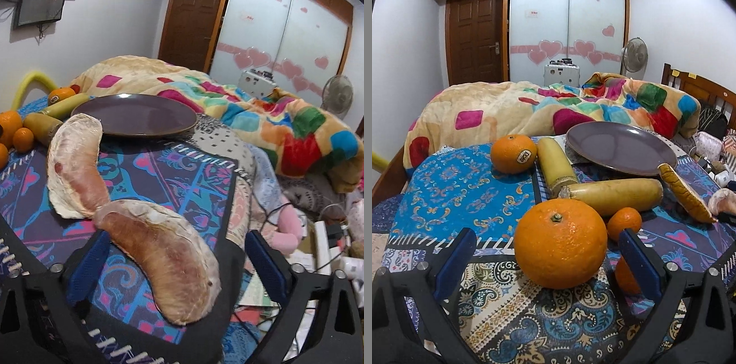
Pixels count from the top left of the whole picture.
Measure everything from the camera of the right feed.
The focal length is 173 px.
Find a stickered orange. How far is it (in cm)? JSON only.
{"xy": [514, 153], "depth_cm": 20.5}
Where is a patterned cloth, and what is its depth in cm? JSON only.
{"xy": [457, 190], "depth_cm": 20.3}
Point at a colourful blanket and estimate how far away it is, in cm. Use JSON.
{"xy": [519, 111], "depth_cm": 51.3}
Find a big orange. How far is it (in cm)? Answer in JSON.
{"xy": [560, 243], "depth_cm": 9.2}
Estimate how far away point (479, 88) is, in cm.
67.4
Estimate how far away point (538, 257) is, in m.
0.09
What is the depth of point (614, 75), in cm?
92.7
